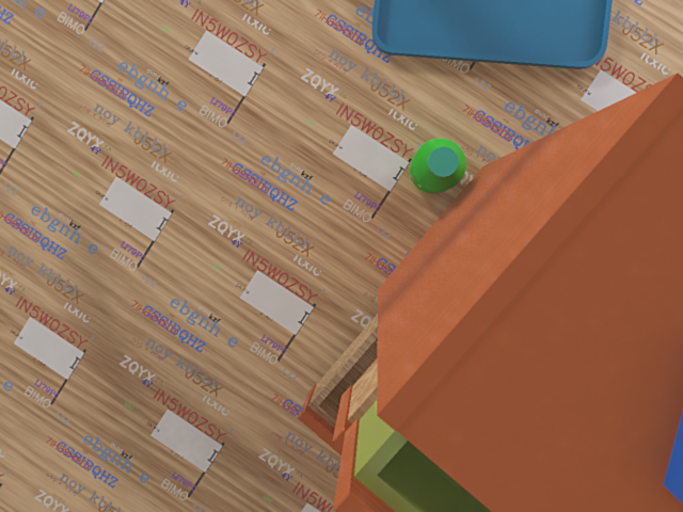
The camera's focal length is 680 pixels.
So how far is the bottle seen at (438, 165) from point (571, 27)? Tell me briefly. approx 27.2 cm
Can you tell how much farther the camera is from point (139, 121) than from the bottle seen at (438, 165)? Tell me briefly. Around 15.0 cm deeper.
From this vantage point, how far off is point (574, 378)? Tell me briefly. 30.0 cm.
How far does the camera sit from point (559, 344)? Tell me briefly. It's roughly 30.0 cm from the lens.
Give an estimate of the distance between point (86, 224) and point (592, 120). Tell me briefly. About 65.8 cm apart.
